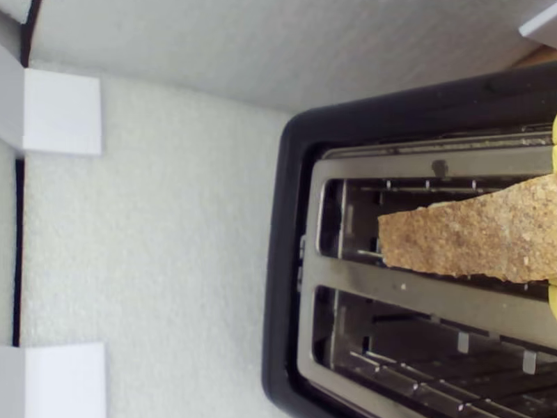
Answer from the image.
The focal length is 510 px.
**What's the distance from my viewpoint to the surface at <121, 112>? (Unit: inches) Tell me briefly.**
17.1 inches from the camera.

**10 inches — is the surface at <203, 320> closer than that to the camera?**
no

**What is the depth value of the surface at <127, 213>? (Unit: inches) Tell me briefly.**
Estimated at 16.3 inches.

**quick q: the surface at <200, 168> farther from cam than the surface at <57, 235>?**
yes

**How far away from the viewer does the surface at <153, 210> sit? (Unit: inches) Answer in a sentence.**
That's 16.8 inches.

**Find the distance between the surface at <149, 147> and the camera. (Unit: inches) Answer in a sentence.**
I'd estimate 17.3 inches.

